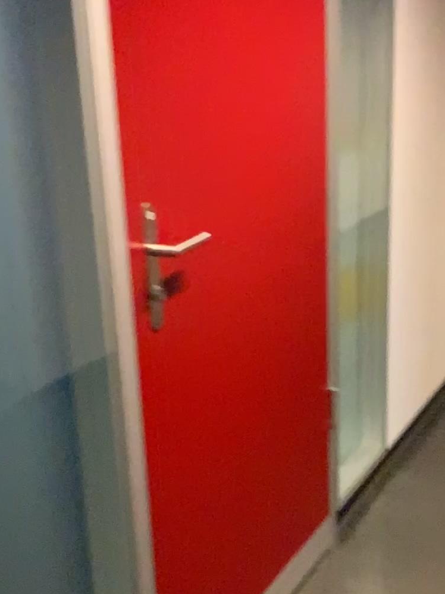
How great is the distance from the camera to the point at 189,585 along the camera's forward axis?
2.00 meters

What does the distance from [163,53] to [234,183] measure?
373mm

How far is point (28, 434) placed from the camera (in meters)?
1.61

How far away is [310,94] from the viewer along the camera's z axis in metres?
2.36

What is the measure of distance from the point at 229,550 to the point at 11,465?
762 mm

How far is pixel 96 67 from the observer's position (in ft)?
5.11

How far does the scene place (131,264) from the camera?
1.68 meters

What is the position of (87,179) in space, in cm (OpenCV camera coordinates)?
(-22, -19, 159)

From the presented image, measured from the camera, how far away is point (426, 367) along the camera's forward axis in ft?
11.9

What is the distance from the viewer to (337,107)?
9.36 ft

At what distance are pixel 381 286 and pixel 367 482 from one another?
2.11ft

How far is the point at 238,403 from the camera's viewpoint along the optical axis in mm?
2131

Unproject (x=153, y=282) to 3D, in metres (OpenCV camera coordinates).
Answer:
(-0.12, -0.03, 1.76)

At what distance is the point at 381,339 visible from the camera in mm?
3028

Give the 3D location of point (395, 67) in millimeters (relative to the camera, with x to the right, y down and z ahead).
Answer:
(515, -680, 2902)
